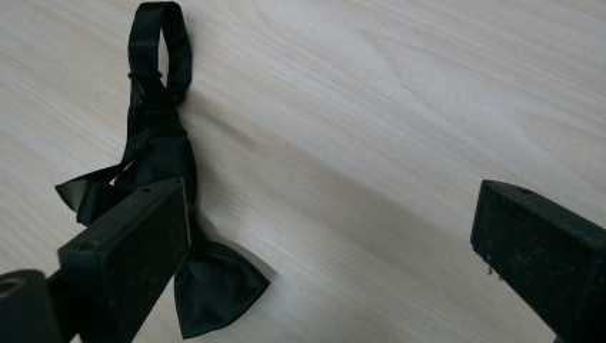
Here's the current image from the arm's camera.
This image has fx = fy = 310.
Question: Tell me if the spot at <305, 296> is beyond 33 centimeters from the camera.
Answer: No

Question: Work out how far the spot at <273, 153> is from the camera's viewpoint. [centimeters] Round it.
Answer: About 17 centimeters

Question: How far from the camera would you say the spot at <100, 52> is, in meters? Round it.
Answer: About 0.19 meters

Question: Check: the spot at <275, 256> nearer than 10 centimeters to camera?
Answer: No

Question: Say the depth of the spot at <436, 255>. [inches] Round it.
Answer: About 6 inches

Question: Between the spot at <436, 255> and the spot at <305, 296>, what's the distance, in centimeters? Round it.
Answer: About 7 centimeters

